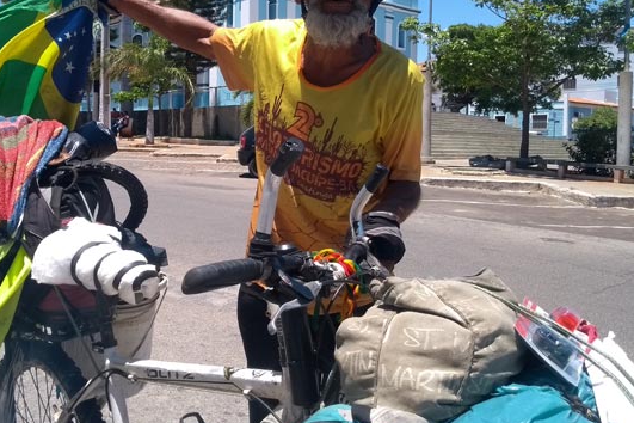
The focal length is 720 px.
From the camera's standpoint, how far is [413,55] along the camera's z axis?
44864 millimetres

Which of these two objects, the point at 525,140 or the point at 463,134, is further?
the point at 463,134

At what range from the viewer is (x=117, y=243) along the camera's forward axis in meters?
1.94

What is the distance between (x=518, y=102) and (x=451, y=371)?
2393 cm

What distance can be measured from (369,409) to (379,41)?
1330 mm

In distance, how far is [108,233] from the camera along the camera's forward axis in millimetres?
1944

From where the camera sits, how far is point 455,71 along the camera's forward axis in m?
21.8

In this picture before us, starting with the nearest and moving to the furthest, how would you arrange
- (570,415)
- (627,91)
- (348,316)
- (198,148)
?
(570,415)
(348,316)
(627,91)
(198,148)

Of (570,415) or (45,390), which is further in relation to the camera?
(45,390)

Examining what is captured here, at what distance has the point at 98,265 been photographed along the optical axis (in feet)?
5.96

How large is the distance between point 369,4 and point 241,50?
19.5 inches

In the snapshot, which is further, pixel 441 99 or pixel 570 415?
pixel 441 99

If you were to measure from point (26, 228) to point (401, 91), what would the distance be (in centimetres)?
120

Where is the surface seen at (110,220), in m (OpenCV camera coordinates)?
(-0.74, 0.03, 2.51)

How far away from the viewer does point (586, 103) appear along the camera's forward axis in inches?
2065

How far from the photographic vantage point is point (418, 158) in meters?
2.23

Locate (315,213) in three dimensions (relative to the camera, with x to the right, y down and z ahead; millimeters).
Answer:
(-5, 5, 2264)

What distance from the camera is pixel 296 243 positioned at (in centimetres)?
231

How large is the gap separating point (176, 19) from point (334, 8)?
0.73 metres

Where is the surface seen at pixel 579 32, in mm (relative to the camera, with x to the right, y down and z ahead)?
(7514, -5126, 20831)

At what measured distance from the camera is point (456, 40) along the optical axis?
71.1 ft

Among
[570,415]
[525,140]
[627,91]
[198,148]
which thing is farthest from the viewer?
[198,148]

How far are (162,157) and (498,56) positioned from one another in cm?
1124
